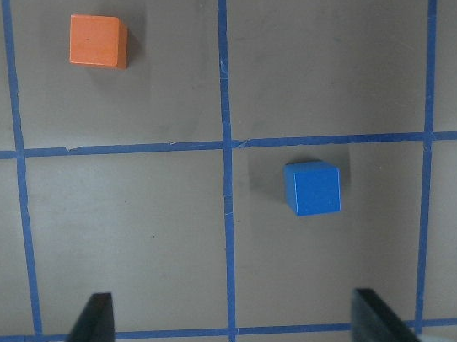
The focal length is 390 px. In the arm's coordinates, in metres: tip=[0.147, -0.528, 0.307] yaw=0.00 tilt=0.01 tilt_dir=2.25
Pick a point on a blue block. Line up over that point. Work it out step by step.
Blue block: pixel (312, 183)
Going straight down, the gripper lands at: (213, 185)
Gap right in the image: about 0.104 m
Gap up in the image: about 0.009 m
Image right, in the arm's axes = (cos(yaw), sin(yaw)) = (cos(0.00), sin(0.00)) = (1.000, 0.000)
Image up, in the arm's axes = (-sin(yaw), cos(yaw)) = (0.000, 1.000)
Move = gap right * image right + gap up * image up = 0.104 * (1.000, 0.000) + 0.009 * (0.000, 1.000) = (0.104, 0.009) m
New position = tip + move = (0.147, -0.528) + (0.104, 0.009) = (0.251, -0.519) m
Length of the move = sqrt(0.104^2 + 0.009^2) = 0.104 m
Already lined up (within 0.02 m)? 0.104 >= 0.02, so no
